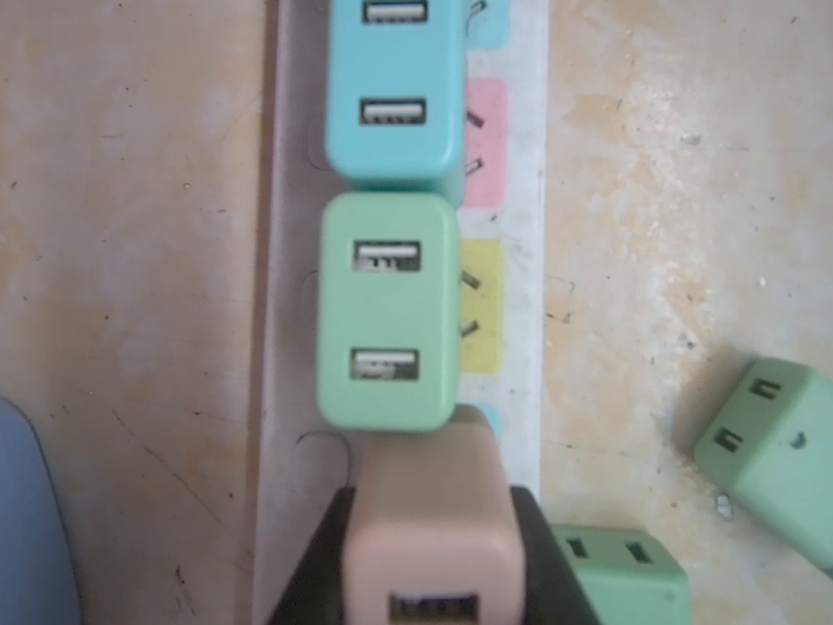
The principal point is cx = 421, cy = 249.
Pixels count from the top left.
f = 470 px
Input: how far is the long white plastic power strip from the camera along each axis (x right, y down, z forward)? give three numbers in millimeters.
Output: [25, -51, 131]
